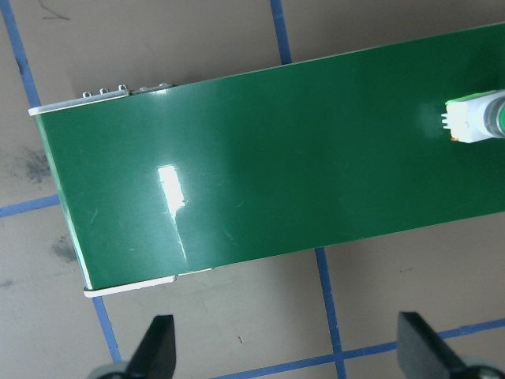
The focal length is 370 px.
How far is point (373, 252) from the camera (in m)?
0.39
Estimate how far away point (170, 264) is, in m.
0.31
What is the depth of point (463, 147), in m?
0.30
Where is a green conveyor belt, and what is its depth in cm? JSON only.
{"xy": [261, 174], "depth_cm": 29.8}
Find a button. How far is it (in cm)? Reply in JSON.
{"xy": [476, 120], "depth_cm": 26.2}
